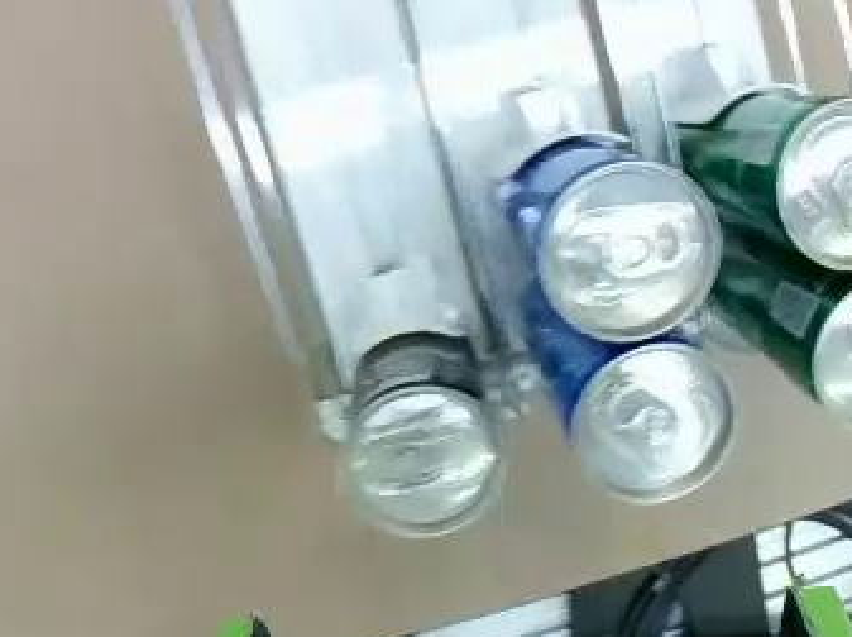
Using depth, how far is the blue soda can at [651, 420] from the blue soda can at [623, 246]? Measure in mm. 54
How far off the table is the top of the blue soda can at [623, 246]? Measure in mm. 146
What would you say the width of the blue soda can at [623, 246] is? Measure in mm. 53
